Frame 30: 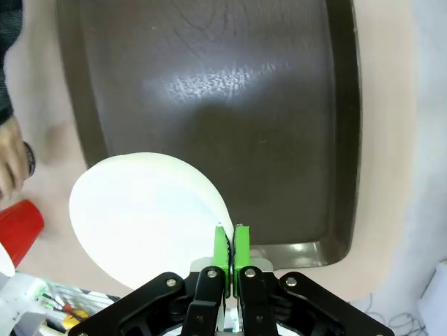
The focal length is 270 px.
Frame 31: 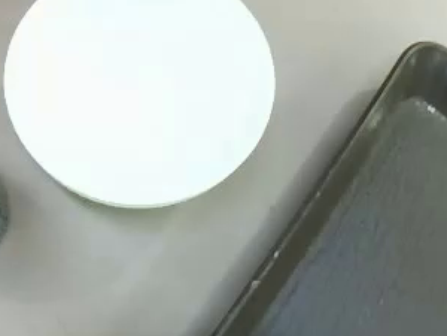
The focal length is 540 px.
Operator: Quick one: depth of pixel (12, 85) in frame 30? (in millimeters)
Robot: 282 millimetres
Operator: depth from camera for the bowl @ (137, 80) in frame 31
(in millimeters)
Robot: 225 millimetres
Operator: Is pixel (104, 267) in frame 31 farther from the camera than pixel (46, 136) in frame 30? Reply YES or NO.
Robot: NO
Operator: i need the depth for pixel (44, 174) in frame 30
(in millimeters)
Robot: 330 millimetres
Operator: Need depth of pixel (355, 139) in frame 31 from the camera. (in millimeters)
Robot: 257 millimetres
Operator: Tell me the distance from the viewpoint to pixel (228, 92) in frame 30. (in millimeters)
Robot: 245 millimetres
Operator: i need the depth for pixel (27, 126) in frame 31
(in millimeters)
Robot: 204 millimetres
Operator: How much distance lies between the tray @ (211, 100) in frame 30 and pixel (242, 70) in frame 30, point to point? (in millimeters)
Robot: 41 millimetres
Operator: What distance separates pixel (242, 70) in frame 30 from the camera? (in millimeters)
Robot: 235 millimetres
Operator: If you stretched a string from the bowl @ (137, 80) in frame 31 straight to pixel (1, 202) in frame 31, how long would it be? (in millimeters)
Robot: 82 millimetres
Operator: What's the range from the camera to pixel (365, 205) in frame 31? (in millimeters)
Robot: 274 millimetres
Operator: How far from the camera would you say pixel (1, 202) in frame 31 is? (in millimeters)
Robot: 227 millimetres
